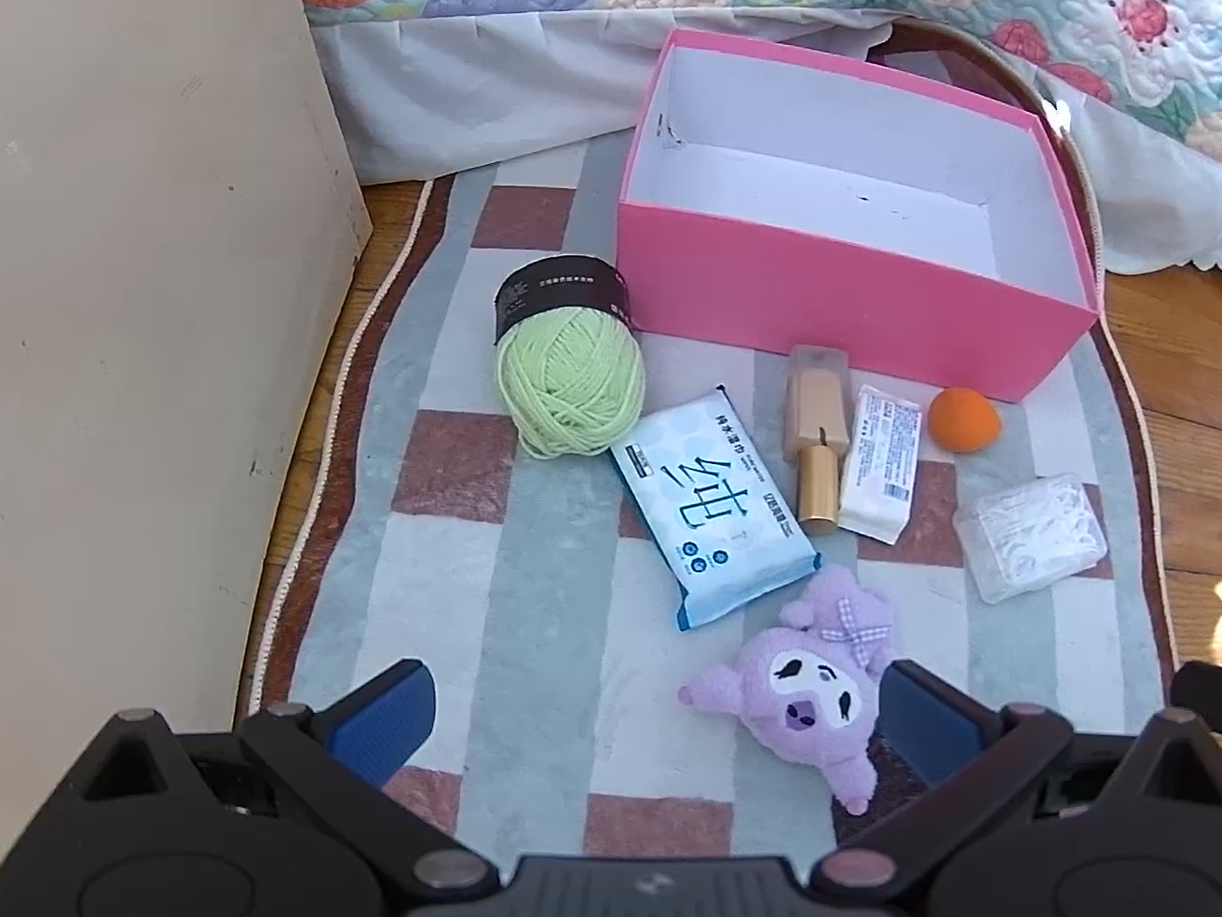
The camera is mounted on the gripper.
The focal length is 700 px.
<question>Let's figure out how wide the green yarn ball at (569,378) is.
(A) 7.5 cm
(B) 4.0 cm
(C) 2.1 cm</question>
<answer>(A) 7.5 cm</answer>
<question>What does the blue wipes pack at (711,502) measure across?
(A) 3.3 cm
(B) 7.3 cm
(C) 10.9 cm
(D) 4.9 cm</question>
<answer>(B) 7.3 cm</answer>
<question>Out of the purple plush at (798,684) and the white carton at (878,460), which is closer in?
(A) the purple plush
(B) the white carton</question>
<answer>(A) the purple plush</answer>
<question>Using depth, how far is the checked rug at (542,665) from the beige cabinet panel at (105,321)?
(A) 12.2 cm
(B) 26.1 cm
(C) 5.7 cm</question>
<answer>(B) 26.1 cm</answer>
